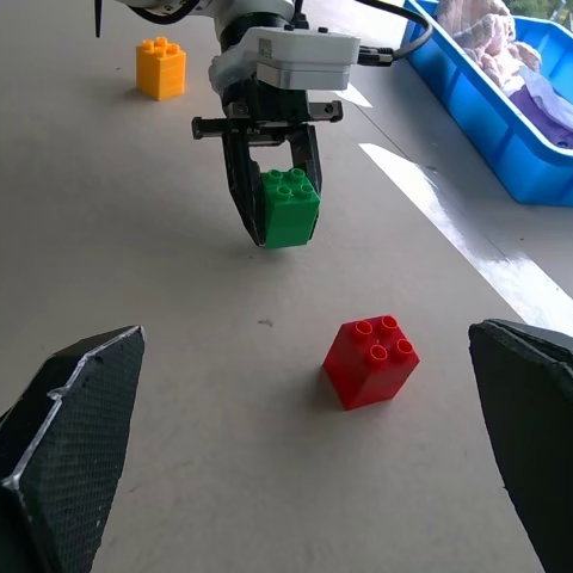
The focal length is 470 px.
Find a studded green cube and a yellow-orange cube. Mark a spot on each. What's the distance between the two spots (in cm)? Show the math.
Studded green cube: at (293, 202), depth ≈ 27.2 cm
Yellow-orange cube: at (160, 60), depth ≈ 37.7 cm
Offset across the image ≈ 16.9 cm
Depth offset = 37.7 − 27.2 = 10.5 cm
Straight-line distance = √(offset across the image² + depth offset²) = √(16.9² + 10.5²) = 19.9 cm
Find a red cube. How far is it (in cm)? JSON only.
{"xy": [369, 363], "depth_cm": 22.0}
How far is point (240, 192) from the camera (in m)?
0.279
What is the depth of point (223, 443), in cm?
21.4
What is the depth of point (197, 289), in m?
0.272
